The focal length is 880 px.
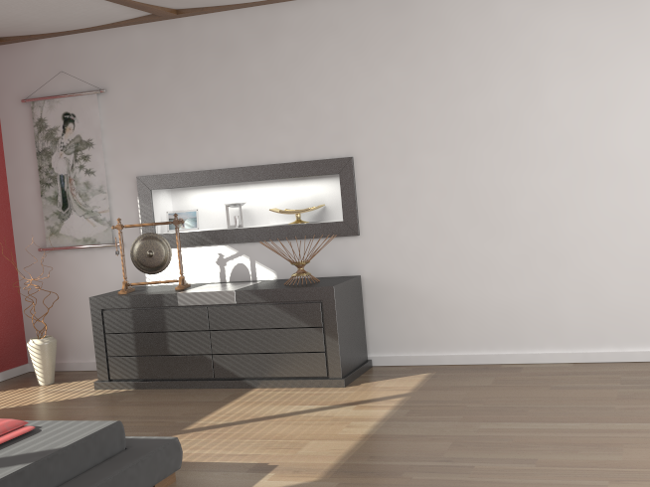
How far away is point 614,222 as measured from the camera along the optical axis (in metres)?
5.14

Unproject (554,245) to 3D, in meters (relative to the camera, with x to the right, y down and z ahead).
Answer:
(1.39, 0.01, 5.28)

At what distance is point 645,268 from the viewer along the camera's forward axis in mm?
5103

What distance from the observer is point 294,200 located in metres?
6.13

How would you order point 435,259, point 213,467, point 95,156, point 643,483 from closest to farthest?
point 643,483 < point 213,467 < point 435,259 < point 95,156

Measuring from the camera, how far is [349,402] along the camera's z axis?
487 cm

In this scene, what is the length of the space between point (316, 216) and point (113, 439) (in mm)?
2756

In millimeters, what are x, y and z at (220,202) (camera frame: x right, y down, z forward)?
(-742, -293, 6337)

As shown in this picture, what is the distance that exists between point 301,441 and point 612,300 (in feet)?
7.10

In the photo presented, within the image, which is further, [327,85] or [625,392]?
[327,85]

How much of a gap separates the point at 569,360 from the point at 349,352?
1.35 meters

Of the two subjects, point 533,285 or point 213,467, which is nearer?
point 213,467

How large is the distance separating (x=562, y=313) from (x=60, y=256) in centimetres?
361

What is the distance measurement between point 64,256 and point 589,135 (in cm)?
381

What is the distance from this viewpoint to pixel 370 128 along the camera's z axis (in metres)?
5.63

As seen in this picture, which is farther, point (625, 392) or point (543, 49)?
point (543, 49)

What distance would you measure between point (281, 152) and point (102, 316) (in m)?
1.58

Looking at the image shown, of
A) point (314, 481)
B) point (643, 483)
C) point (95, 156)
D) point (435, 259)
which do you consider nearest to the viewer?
point (643, 483)

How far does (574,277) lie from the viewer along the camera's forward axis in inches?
207

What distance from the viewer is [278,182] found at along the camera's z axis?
243 inches

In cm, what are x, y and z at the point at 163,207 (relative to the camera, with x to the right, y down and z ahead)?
(-115, -26, 637)

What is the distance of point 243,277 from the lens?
605cm

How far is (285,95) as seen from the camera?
5812 millimetres
